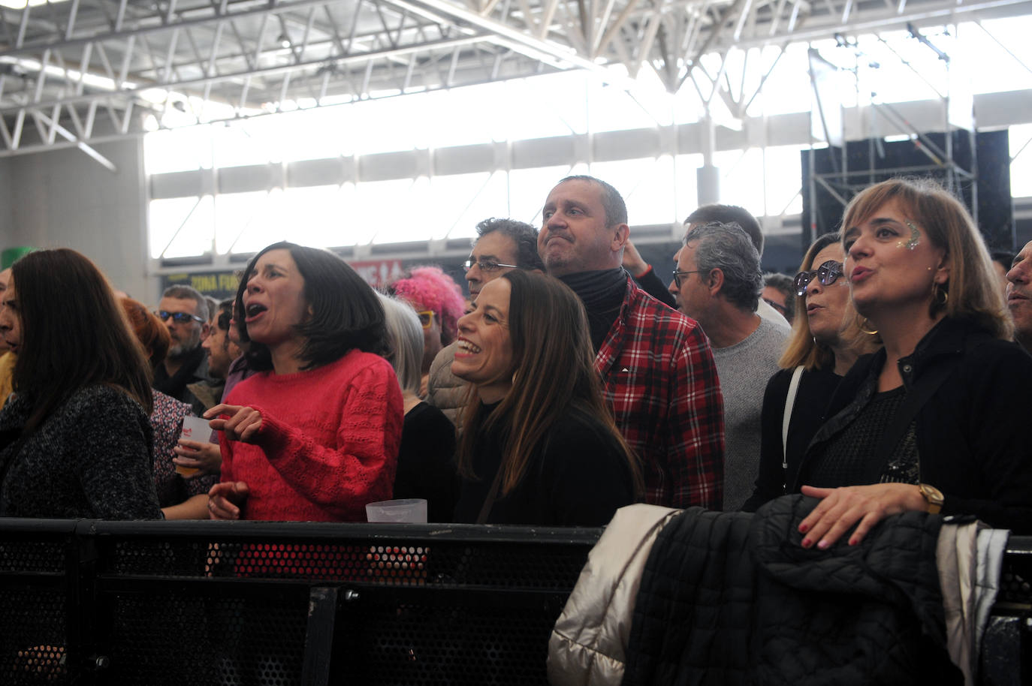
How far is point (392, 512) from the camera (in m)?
1.955
